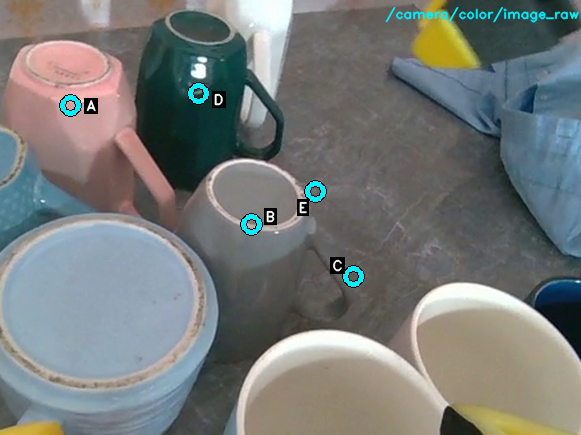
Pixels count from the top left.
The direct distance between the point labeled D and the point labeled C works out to 16.9 cm.
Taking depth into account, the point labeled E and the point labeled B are 19.8 cm apart.
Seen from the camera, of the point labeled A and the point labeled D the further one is the point labeled D.
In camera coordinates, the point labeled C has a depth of 38.3 cm.
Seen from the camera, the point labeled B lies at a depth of 24.6 cm.
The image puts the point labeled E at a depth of 43.9 cm.
